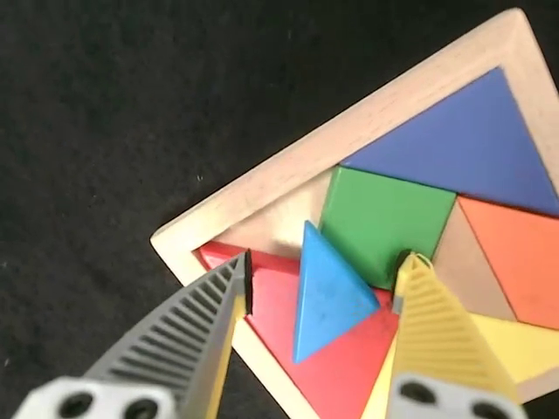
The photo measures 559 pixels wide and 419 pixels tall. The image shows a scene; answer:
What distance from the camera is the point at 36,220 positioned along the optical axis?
129 millimetres

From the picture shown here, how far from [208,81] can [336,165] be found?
0.144 feet

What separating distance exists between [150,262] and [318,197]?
0.06 meters

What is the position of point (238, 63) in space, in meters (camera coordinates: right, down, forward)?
(-0.009, -0.039, 0.110)

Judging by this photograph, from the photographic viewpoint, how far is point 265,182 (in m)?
0.12

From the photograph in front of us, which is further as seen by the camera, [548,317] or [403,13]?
[548,317]

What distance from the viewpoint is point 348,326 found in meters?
0.12

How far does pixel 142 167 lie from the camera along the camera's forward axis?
0.398 ft

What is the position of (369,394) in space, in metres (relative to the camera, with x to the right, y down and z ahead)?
(0.035, 0.067, 0.140)

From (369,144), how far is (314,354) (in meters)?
0.07

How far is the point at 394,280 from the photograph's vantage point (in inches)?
4.78

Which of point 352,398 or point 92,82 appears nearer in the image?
point 92,82

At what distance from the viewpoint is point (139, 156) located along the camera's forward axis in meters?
0.12

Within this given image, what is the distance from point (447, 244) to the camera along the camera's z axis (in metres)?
0.12

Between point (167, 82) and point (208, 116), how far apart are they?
0.048ft

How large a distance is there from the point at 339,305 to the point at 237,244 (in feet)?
0.12

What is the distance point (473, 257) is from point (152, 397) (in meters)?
0.10

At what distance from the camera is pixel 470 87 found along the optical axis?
0.346 feet

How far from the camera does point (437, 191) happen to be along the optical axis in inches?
4.58

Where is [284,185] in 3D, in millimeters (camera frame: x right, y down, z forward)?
(4, -6, 118)
